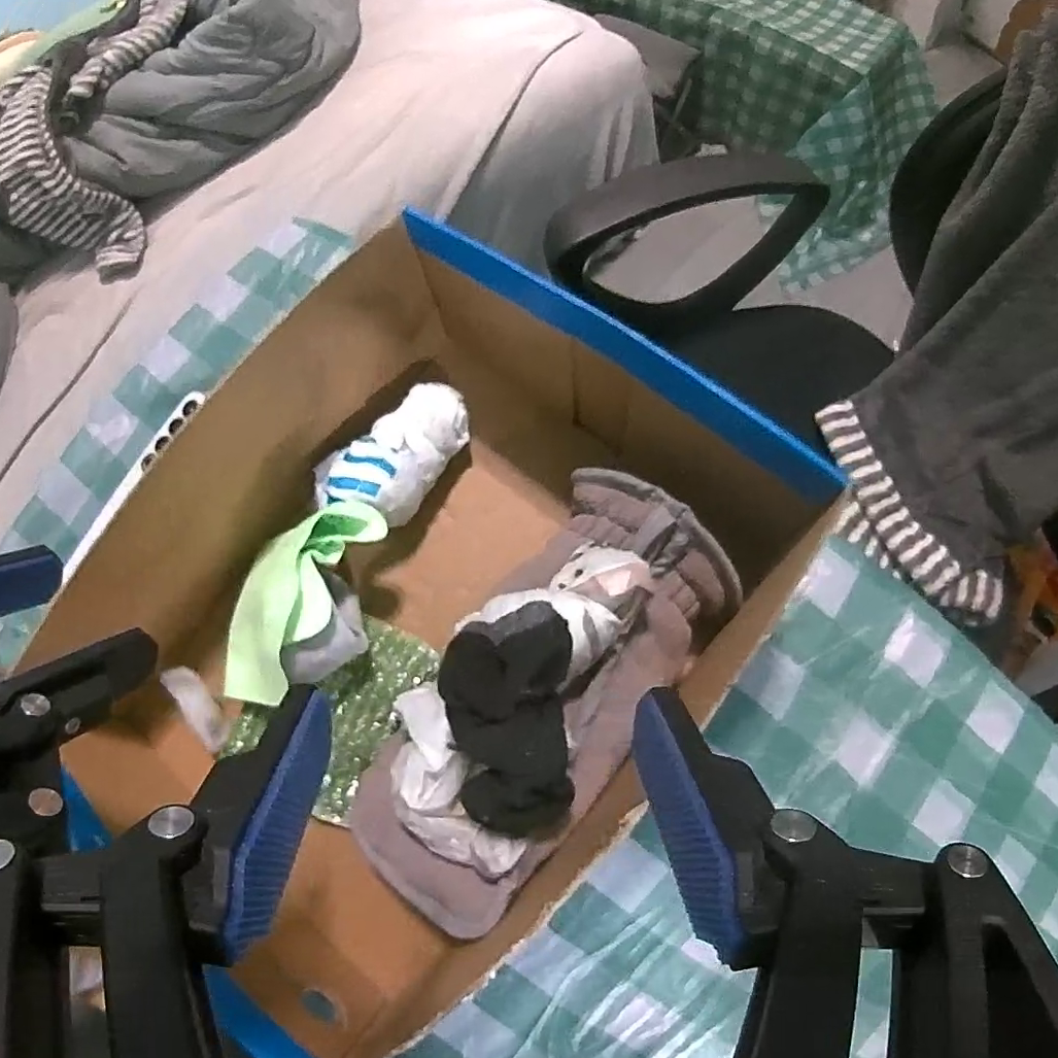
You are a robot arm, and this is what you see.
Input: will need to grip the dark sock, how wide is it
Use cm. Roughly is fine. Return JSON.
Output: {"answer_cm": 4}
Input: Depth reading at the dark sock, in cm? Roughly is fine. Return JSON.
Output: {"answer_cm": 20}
